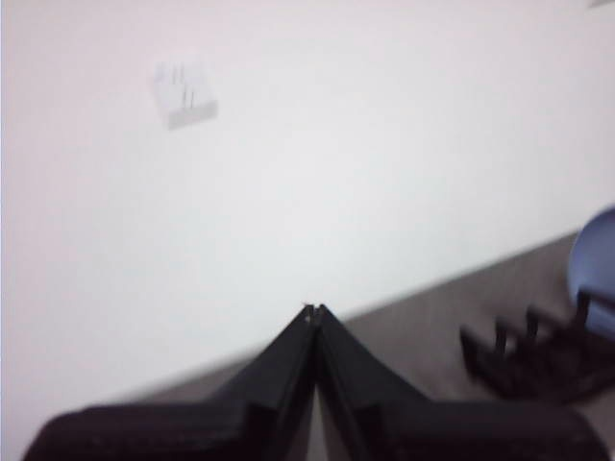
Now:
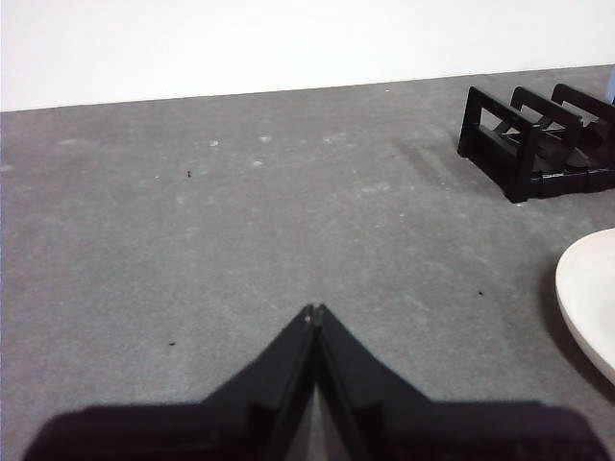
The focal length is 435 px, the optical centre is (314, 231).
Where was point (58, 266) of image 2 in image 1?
out of view
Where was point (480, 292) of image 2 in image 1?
out of view
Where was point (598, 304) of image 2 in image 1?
out of view
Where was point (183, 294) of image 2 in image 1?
out of view
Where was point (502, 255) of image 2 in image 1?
out of view
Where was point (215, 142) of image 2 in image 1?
hidden
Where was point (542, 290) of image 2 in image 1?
out of view
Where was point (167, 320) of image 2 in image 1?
out of view
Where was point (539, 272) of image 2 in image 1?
out of view
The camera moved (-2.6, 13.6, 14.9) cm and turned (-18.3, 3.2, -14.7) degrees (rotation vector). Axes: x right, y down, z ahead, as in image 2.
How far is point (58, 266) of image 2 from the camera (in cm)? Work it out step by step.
Same point in image 1: out of view, so can't triangulate
Depth ≈ 35.2 cm
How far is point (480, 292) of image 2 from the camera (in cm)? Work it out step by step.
Same point in image 1: out of view, so can't triangulate
Depth ≈ 32.0 cm
